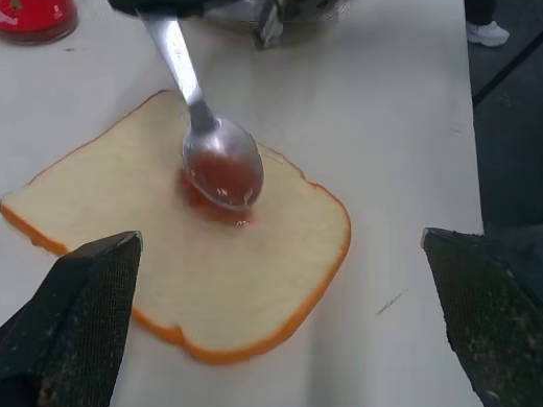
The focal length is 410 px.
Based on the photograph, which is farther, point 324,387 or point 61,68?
point 61,68

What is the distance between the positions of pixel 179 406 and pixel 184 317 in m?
0.032

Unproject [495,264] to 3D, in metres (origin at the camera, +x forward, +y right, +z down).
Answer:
(0.077, 0.041, 0.011)

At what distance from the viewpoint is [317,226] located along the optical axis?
0.197 meters

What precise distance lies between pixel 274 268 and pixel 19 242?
0.114 m

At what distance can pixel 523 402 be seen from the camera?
6.8 cm

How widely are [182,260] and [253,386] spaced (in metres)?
0.060

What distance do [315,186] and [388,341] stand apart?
8.2 cm

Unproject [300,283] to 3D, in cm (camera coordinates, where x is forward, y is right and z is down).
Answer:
(17.5, 1.2, 3.4)

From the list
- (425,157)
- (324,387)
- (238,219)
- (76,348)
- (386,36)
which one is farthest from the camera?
(386,36)

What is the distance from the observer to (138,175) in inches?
8.05

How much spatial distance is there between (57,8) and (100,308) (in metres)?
0.256

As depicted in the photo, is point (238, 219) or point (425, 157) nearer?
point (238, 219)

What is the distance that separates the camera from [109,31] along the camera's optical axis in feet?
0.927

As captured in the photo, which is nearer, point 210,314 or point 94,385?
point 94,385

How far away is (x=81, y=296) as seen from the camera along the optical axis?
0.218 ft

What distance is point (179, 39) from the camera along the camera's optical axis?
0.155 m

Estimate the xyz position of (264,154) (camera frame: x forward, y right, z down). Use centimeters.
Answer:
(22.4, -0.4, -2.6)

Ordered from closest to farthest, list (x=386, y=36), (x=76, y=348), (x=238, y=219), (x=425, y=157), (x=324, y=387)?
1. (x=76, y=348)
2. (x=324, y=387)
3. (x=238, y=219)
4. (x=425, y=157)
5. (x=386, y=36)

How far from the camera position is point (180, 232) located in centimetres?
18.7

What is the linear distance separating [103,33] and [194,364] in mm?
237

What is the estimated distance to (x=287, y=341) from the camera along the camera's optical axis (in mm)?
164

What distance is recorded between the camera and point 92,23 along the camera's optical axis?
28.7cm
